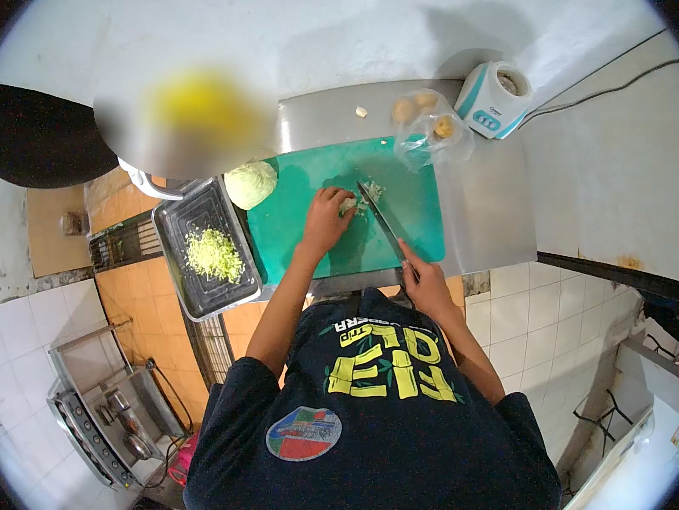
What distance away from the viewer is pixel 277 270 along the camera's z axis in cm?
60.3

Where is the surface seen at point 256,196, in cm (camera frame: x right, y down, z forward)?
(-18.6, -13.1, 55.5)

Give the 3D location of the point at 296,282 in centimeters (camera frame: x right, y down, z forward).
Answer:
(-7.6, 4.8, 45.6)

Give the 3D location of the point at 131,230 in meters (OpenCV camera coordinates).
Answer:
(-1.610, -0.197, 1.539)

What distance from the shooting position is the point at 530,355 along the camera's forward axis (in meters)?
1.346

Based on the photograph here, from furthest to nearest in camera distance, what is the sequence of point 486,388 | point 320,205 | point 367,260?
point 367,260
point 320,205
point 486,388

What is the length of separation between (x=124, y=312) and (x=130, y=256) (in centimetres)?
46.8

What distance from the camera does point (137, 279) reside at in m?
1.499

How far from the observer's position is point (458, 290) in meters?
1.331

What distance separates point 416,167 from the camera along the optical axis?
50.8 centimetres

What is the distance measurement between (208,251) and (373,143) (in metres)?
0.484

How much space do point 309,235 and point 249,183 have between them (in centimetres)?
17.5

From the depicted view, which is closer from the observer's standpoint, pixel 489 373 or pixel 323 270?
pixel 489 373

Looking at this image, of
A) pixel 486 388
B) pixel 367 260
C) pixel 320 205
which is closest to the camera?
pixel 486 388

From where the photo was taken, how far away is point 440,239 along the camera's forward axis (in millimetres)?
560

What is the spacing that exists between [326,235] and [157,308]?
1.683m

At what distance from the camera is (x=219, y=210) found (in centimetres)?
60.8

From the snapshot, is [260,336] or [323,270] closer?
[260,336]

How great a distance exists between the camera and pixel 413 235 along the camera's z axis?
559 mm

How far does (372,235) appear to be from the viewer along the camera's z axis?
57.7 cm

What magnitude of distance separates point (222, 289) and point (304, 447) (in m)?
0.525

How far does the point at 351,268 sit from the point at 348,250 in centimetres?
4.2
